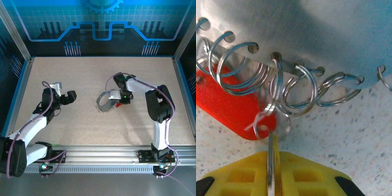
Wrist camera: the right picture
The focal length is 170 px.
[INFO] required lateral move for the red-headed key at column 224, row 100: Left
